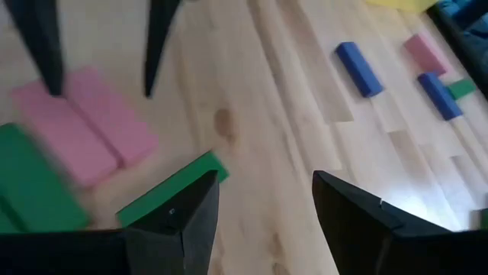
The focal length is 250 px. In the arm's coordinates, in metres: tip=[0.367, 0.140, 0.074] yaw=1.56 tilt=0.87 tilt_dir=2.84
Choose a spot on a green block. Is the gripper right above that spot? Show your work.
Green block: at (206, 163)
Going straight down, the gripper lands at: (226, 212)
Gap right in the image ≈ -0.020 m
Gap up in the image ≈ 0.031 m
Image right, in the arm's axes = (cos(yaw), sin(yaw)) = (cos(1.56), sin(1.56)) = (0.011, 1.000)
Image up, in the arm's axes = (-sin(yaw), cos(yaw)) = (-1.000, 0.011)
Move = gap right * image right + gap up * image up = -0.020 * (0.011, 1.000) + 0.031 * (-1.000, 0.011) = (-0.031, -0.020) m
Target = tip + move = (0.367, 0.140) + (-0.031, -0.020) = (0.336, 0.120) m
Length of the move = sqrt((-0.031)^2 + (-0.020)^2) = 0.037 m
Lined up (within 0.02 m)? 0.037 >= 0.02, so no
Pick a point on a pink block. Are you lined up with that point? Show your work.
Pink block: at (99, 103)
Going straight down, the gripper lands at: (226, 212)
Gap right in the image ≈ -0.097 m
Gap up in the image ≈ 0.062 m
Image right, in the arm's axes = (cos(yaw), sin(yaw)) = (cos(1.56), sin(1.56)) = (0.011, 1.000)
Image up, in the arm's axes = (-sin(yaw), cos(yaw)) = (-1.000, 0.011)
Move = gap right * image right + gap up * image up = -0.097 * (0.011, 1.000) + 0.062 * (-1.000, 0.011) = (-0.063, -0.096) m
Target = tip + move = (0.367, 0.140) + (-0.063, -0.096) = (0.304, 0.044) m
Length of the move = sqrt((-0.063)^2 + (-0.096)^2) = 0.115 m
Lined up (within 0.02 m)? 0.115 >= 0.02, so no
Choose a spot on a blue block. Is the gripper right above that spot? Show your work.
Blue block: at (370, 87)
Going straight down, the gripper lands at: (226, 212)
Gap right in the image ≈ 0.163 m
Gap up in the image ≈ 0.150 m
Image right, in the arm's axes = (cos(yaw), sin(yaw)) = (cos(1.56), sin(1.56)) = (0.011, 1.000)
Image up, in the arm's axes = (-sin(yaw), cos(yaw)) = (-1.000, 0.011)
Move = gap right * image right + gap up * image up = 0.163 * (0.011, 1.000) + 0.150 * (-1.000, 0.011) = (-0.148, 0.165) m
Target = tip + move = (0.367, 0.140) + (-0.148, 0.165) = (0.219, 0.305) m
Length of the move = sqrt((-0.148)^2 + 0.165^2) = 0.222 m
Lined up (within 0.02 m)? 0.222 >= 0.02, so no
